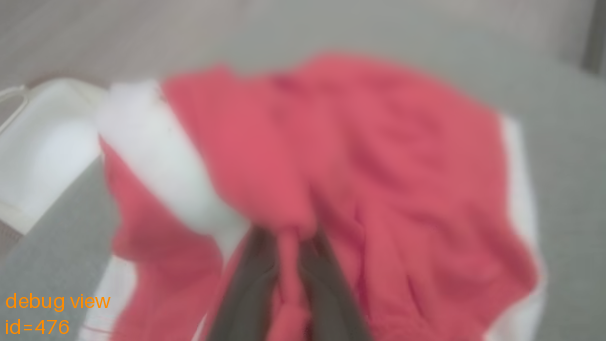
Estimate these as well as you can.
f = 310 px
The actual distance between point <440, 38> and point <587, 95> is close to 10.3 centimeters.
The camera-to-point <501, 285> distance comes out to 13.3 centimeters.
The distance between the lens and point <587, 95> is 20.9 centimeters.
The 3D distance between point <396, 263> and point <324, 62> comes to 12.5 centimeters.
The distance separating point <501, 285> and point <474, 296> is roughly 1.4 centimeters.
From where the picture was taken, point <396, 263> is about 12.2 centimeters away.
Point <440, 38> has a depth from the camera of 22.7 centimeters.
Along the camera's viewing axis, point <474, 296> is 13.0 centimeters out.
